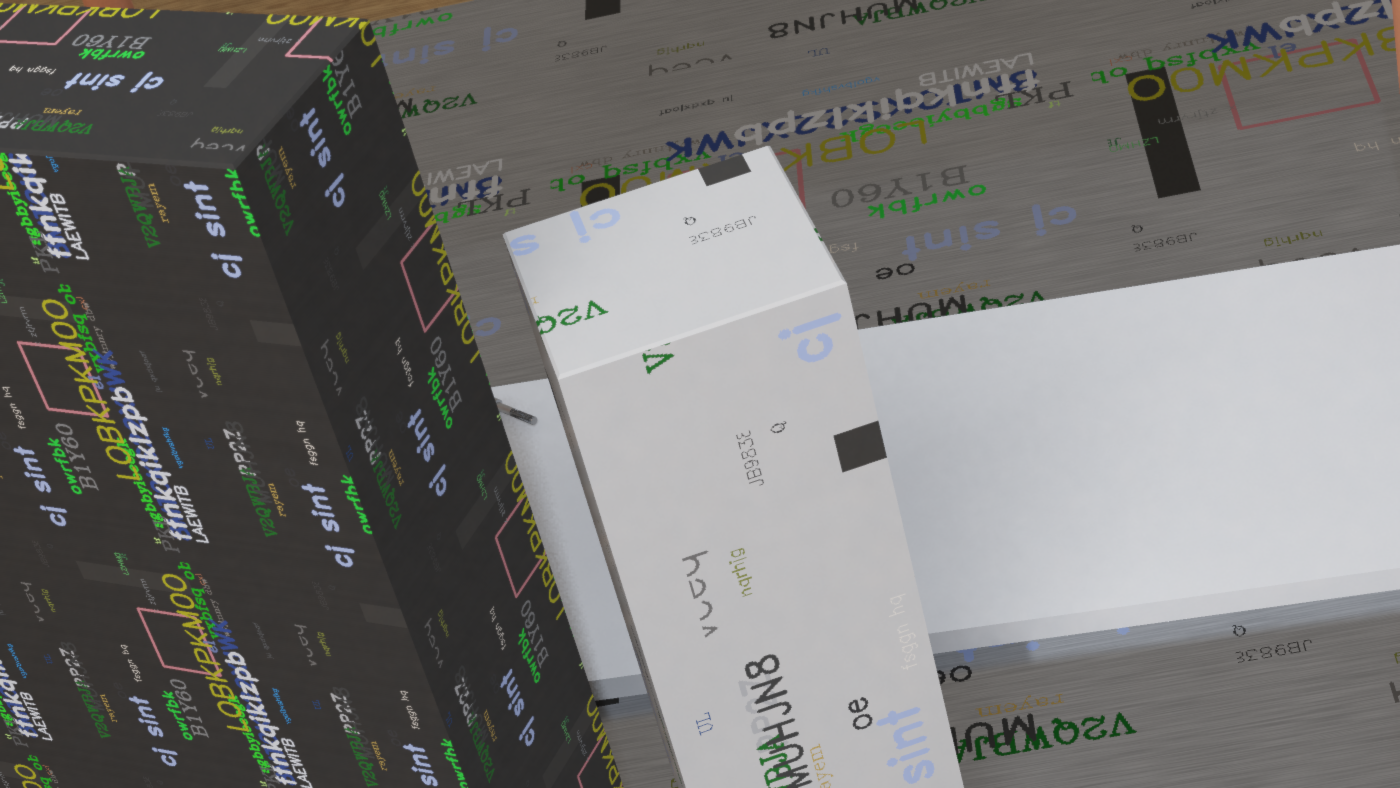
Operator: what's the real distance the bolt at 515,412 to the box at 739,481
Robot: Approx. 27.8 cm.
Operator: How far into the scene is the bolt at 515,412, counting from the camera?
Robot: Approx. 97.1 cm.
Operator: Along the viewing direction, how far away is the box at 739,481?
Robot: Approx. 70.2 cm.
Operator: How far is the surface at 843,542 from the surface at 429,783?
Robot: Approx. 11.9 cm.
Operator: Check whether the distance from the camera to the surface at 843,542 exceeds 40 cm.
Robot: Yep.
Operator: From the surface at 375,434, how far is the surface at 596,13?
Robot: Approx. 59.4 cm.
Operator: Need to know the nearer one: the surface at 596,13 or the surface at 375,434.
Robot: The surface at 375,434.
